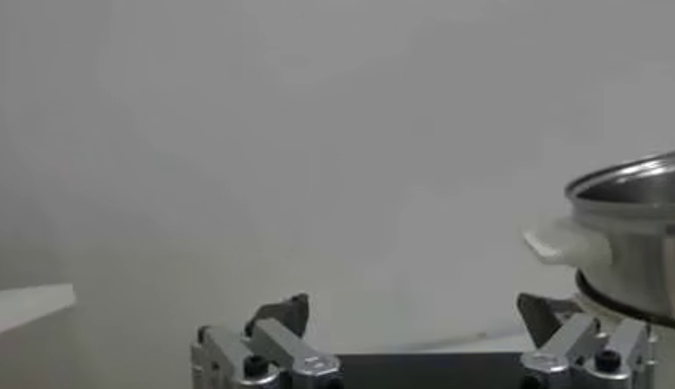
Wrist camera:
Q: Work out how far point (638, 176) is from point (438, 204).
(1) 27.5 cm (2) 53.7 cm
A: 1
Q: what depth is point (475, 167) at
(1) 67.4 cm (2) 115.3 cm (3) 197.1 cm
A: 1
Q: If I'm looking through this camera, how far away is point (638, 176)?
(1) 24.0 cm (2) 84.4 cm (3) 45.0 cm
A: 3
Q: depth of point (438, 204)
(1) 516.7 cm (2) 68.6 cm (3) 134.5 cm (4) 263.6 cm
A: 2
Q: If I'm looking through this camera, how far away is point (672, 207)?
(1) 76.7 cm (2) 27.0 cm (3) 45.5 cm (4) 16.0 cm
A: 2
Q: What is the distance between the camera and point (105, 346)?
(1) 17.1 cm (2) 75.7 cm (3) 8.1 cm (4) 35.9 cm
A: 2
